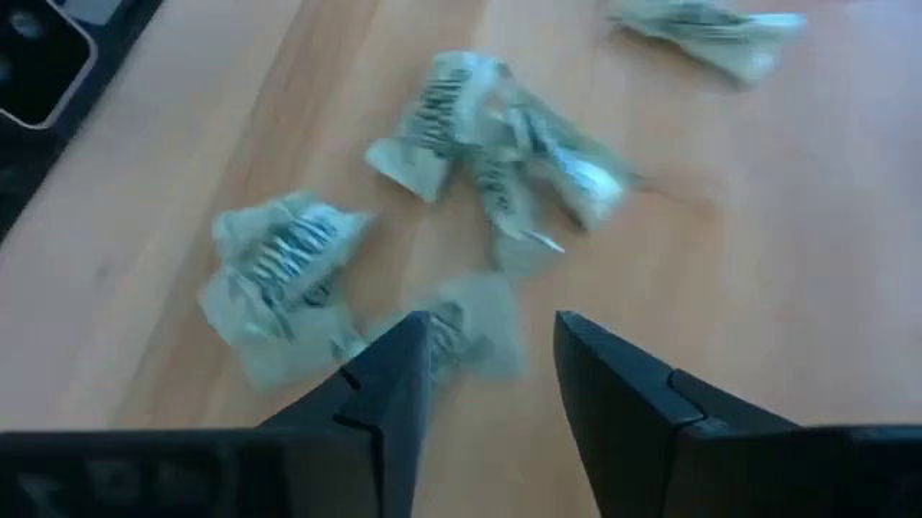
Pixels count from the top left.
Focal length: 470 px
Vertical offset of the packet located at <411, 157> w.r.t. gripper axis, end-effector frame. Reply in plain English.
Jog 3.3 centimeters up.
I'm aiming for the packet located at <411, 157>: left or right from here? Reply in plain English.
For the packet located at <411, 157>, it's left.
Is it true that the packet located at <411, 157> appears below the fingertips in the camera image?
No.
